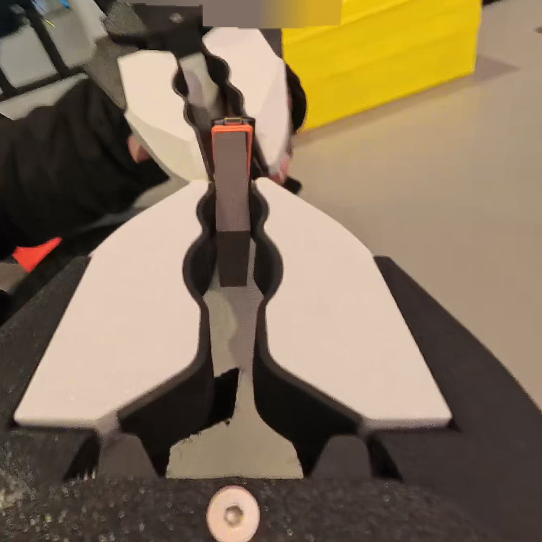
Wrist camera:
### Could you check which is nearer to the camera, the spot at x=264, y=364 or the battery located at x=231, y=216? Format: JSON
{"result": "spot at x=264, y=364"}

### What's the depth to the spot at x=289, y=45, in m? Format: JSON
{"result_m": 0.402}

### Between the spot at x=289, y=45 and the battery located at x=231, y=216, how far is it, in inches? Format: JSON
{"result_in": 13.6}

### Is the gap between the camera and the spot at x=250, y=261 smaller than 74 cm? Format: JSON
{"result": true}

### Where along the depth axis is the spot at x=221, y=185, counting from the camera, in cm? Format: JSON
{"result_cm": 12.7}

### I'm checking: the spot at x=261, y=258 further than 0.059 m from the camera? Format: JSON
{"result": true}

